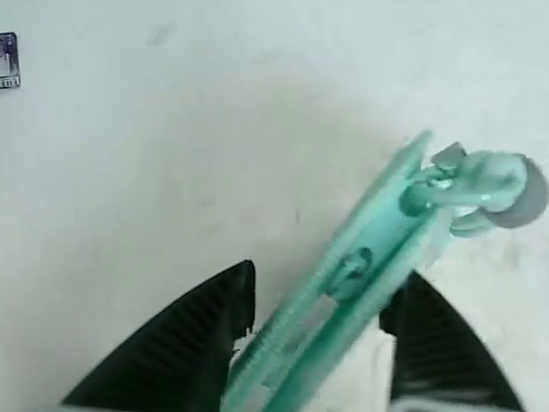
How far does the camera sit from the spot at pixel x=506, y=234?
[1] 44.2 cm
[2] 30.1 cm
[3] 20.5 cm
2
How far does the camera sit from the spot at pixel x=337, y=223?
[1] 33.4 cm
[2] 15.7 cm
1
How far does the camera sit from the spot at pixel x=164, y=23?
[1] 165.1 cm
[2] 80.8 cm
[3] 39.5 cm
3
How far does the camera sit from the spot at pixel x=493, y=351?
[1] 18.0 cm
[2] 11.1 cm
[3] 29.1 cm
3
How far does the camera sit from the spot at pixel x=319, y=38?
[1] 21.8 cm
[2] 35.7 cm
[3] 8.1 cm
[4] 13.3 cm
2
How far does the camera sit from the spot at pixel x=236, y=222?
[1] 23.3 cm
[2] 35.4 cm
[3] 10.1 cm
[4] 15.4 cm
2
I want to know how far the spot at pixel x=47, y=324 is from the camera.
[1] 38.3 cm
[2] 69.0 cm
1
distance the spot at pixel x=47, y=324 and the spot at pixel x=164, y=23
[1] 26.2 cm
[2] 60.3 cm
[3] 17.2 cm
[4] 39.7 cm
1
